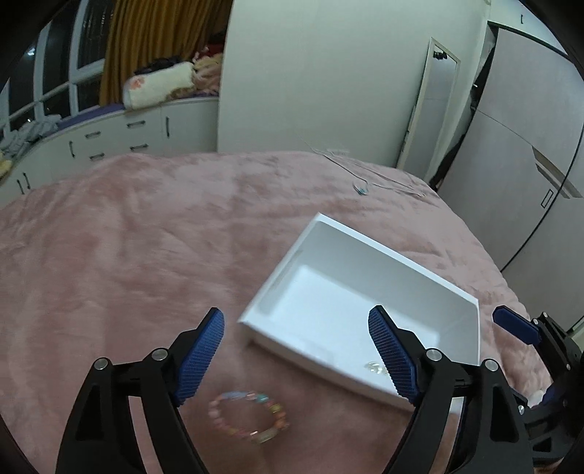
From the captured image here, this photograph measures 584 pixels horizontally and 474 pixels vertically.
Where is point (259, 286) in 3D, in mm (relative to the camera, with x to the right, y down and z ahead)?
(-51, 51, 323)

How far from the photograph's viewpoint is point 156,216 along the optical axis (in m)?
0.350

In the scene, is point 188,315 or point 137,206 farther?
point 137,206

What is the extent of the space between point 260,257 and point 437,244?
41.8cm

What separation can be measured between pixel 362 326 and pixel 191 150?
1424 mm

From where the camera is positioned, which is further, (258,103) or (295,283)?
(258,103)

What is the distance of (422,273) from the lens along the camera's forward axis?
0.885 feet

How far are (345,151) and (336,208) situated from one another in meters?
1.004

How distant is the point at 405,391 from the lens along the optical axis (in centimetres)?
6.4

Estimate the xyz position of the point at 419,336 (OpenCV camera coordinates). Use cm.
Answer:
(21.0, 14.2, 31.3)

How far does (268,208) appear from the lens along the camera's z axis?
1.424ft

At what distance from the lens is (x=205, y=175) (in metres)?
0.479

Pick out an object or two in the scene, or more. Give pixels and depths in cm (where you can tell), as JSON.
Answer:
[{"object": "white tray", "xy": [277, 270], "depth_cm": 23.4}, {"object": "colourful bead bracelet", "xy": [250, 416]}, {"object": "pink bedspread", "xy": [127, 233], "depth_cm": 31.1}, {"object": "thin cable", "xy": [345, 167]}]

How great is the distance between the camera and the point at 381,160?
1.408 meters

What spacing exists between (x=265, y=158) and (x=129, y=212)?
39.1 cm

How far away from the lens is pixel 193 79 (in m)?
0.918

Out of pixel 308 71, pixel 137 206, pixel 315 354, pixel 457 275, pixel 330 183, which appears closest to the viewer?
pixel 315 354

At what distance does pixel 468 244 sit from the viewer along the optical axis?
0.503 meters
